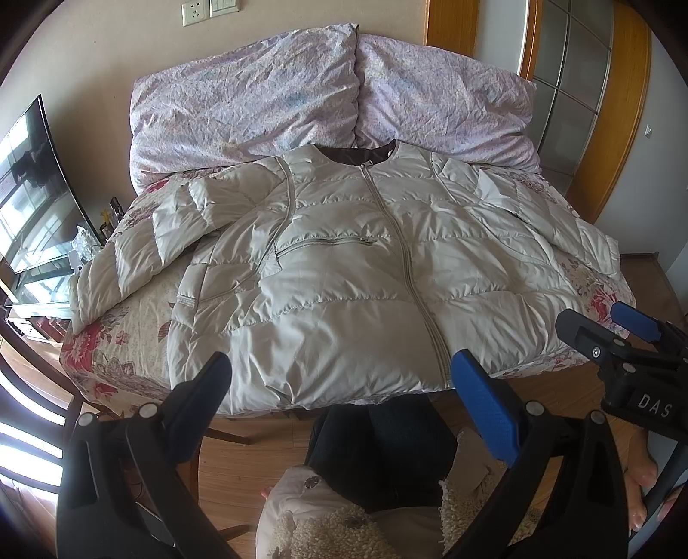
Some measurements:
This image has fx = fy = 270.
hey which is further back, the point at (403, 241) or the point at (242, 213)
the point at (242, 213)

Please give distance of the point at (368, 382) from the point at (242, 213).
approx. 12.8 inches

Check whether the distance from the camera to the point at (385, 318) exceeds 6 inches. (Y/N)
Y

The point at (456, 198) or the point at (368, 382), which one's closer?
the point at (368, 382)

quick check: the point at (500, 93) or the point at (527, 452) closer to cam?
the point at (527, 452)

